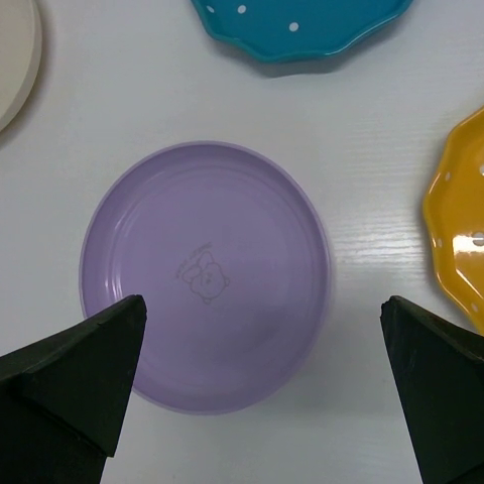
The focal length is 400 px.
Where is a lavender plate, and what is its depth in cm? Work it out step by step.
Position in the image: (207, 231)
Endpoints: (136, 165), (281, 385)
Size in pixels = sqrt((281 - 136)**2 + (385 - 165)**2) = 263 px
Actual size ~ 19.8 cm
Depth = focal length * actual size / size in pixels = 400 * 19.8 / 263 = 30.1 cm
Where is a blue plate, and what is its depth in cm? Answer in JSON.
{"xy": [278, 30], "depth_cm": 30.0}
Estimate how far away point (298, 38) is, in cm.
29.5
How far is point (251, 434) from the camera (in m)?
0.29
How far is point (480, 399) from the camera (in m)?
0.08
